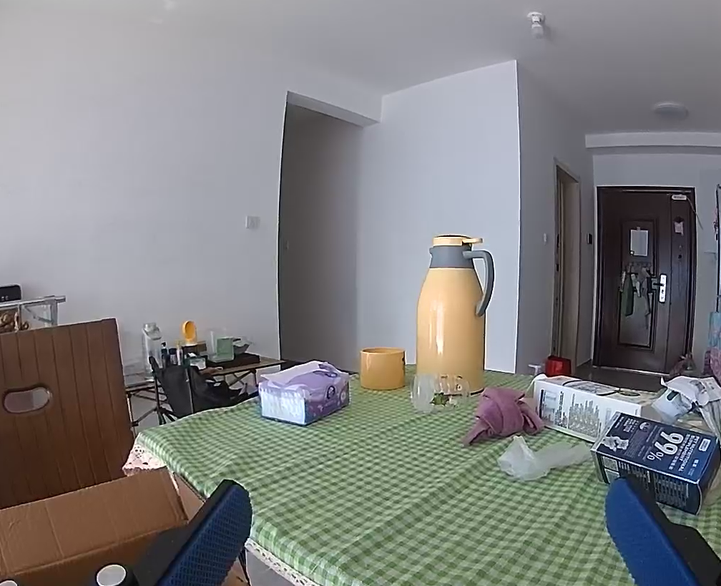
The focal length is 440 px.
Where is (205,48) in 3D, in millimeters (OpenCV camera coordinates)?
(-1130, -1735, 2619)

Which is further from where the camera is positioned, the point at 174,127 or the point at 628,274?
the point at 628,274

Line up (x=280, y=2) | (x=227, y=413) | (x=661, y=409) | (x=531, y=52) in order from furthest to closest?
(x=531, y=52)
(x=280, y=2)
(x=227, y=413)
(x=661, y=409)

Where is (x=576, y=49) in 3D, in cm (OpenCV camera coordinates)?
(146.4, -185.2, 258.2)

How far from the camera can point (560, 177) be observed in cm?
380.4

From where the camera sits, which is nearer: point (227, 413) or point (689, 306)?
point (227, 413)

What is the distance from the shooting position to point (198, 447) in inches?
22.37

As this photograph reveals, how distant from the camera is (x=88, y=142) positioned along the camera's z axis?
2136 mm

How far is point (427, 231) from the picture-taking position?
11.732 feet

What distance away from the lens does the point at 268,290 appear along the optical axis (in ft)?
10.366

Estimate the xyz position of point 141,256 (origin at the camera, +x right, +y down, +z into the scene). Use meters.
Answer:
(-1.339, -0.260, 2.450)

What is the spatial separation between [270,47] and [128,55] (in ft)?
3.753

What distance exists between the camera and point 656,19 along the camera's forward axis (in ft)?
6.184

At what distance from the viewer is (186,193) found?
8.723 ft

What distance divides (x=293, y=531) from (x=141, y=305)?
246.1cm

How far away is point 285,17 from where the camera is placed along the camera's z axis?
259.5 cm

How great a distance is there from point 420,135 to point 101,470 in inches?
139.14

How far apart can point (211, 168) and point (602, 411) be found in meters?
2.810

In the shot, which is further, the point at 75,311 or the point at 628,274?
the point at 628,274

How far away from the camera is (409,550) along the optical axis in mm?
322

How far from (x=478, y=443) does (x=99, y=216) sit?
2486 millimetres

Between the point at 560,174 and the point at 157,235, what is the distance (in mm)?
3455

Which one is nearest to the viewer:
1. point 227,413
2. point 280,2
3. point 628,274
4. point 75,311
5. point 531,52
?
point 227,413
